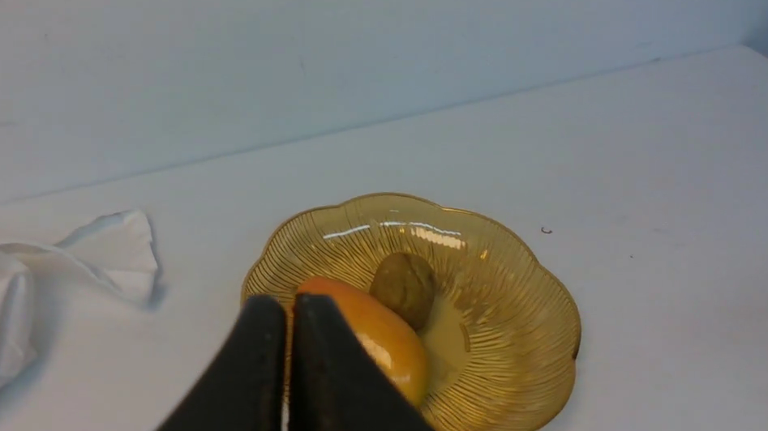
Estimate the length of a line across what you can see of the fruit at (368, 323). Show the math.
Physical size: about 10.7 cm
Endpoints: (321, 277), (427, 381)
Size in pixels = sqrt((427 - 321)^2 + (381 - 277)^2) = 148 px
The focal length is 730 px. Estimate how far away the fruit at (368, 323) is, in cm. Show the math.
Depth = focal length * physical size / size in pixels = 730 * 10.7 / 148 = 52.8 cm
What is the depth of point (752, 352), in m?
0.590
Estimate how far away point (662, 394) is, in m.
0.557
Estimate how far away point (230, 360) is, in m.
0.092
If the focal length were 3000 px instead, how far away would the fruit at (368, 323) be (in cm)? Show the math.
Depth = focal length * physical size / size in pixels = 3000 * 10.7 / 148 = 216.9 cm
